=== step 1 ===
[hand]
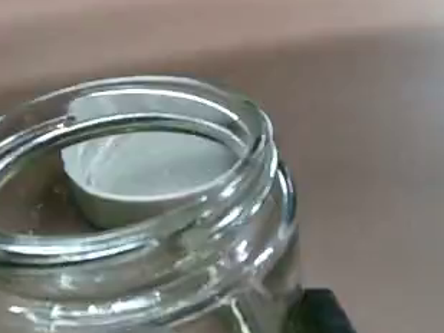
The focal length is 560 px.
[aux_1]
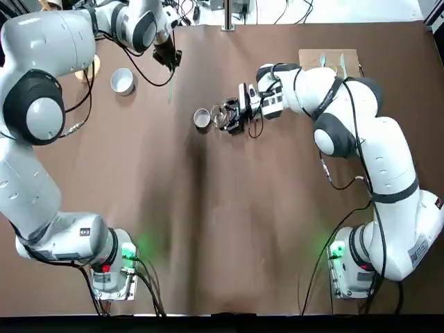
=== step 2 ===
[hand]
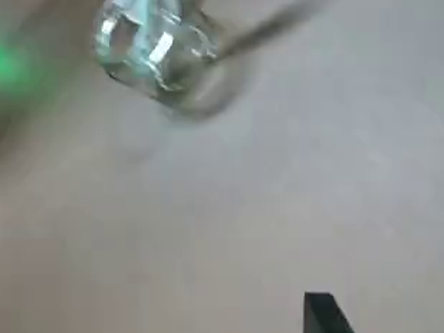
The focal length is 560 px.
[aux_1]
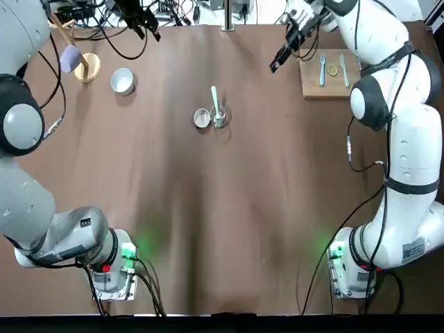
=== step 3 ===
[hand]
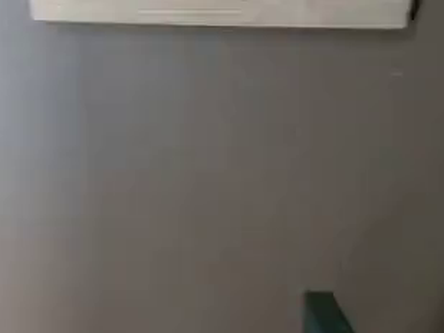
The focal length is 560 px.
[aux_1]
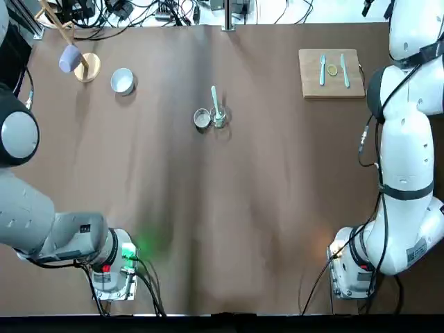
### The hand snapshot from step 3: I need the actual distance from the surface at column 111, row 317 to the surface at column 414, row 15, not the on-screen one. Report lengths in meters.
0.473 metres.

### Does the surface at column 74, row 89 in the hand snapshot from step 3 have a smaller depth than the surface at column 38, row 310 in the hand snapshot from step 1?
No.

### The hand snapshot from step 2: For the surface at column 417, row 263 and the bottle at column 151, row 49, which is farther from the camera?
The bottle at column 151, row 49.

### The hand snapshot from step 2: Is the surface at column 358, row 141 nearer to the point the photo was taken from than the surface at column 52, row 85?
Yes.

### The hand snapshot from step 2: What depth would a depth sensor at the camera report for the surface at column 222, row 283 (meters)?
0.371 metres.

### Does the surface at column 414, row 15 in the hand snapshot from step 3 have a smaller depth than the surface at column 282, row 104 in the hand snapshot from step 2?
No.

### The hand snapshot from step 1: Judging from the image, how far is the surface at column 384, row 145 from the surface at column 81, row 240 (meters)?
0.167 metres.

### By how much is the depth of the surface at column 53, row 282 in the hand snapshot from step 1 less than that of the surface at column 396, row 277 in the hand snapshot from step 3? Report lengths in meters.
0.521 metres.

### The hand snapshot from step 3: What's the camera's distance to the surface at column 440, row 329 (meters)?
0.661 metres.

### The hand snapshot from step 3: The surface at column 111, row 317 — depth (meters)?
0.678 metres.

